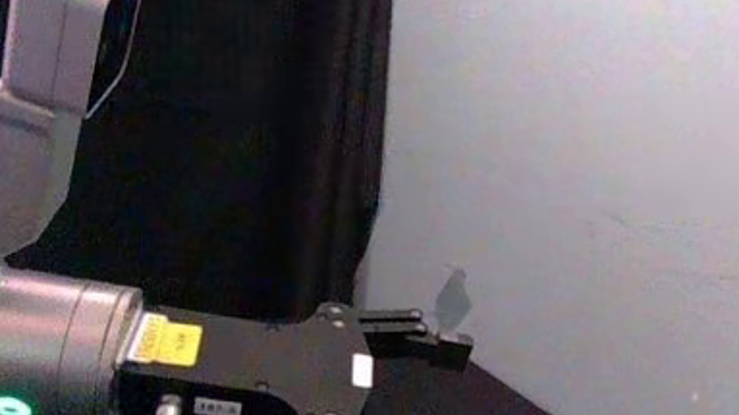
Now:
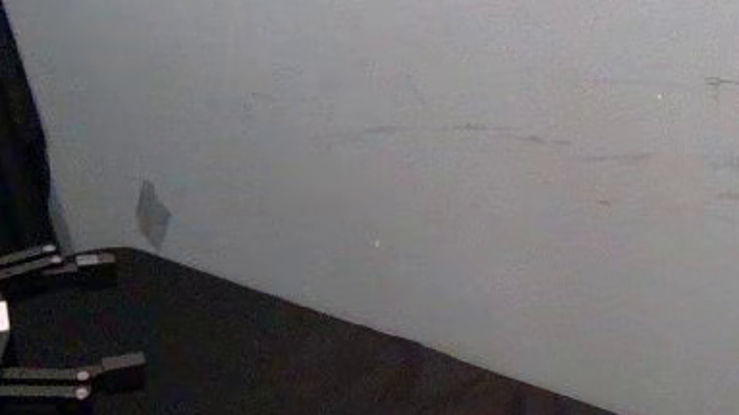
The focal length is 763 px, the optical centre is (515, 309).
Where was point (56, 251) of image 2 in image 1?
[419, 319]
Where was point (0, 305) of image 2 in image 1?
[367, 360]
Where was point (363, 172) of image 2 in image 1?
[704, 318]
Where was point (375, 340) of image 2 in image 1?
out of view
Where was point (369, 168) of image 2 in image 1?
[712, 316]
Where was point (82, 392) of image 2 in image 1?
out of view
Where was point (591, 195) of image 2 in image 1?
out of view
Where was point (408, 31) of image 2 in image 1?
out of view
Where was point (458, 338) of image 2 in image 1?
out of view
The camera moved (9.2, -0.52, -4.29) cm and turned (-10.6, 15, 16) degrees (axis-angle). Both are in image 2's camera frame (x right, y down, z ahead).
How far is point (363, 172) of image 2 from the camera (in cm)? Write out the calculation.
Same point in image 1: (704, 318)
Lens distortion: small
Corrected for the turn = (704, 318) rotated by (10.6, -15, -16) degrees = (480, 154)
Disparity in x = 480 - 363 = 117 px
Pixels from centre = 480 - 515 = -35 px
Depth = (focal length * move right - pixels from centre * move ahead) / disparity = (763 * 9.2 - (-35) * (-4.29)) / 117 = (7019.6 - 150.15) / 117 = 6869.45 / 117 = 58.7 cm
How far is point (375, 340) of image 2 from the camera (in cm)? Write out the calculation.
Same point in image 1: out of view, so can't triangulate
Estimated depth ≈ 61.3 cm
